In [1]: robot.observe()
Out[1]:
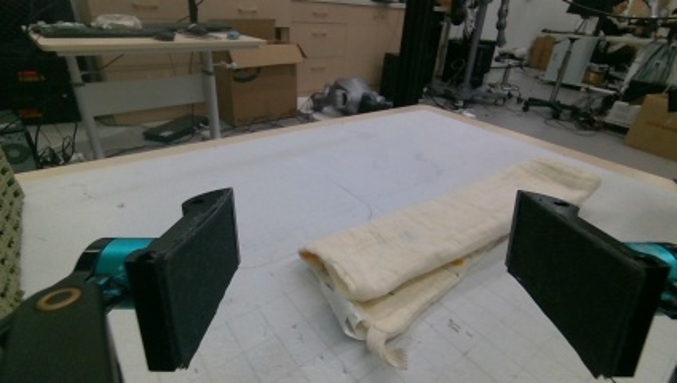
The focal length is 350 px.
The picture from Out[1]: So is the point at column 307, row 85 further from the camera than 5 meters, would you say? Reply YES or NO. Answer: NO.
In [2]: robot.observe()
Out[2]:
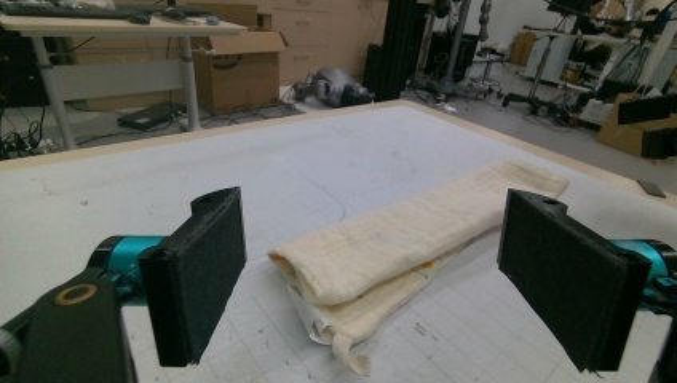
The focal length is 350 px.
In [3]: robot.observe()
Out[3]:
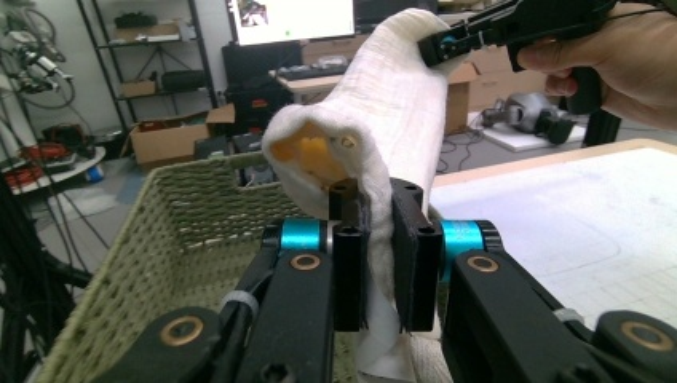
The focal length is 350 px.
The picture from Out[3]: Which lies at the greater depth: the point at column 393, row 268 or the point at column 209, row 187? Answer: point at column 209, row 187
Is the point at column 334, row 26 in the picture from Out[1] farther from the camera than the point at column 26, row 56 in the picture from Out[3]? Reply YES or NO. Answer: YES.
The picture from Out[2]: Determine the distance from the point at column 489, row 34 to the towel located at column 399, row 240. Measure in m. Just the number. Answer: 4.37
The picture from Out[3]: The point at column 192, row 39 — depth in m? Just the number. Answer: 2.70
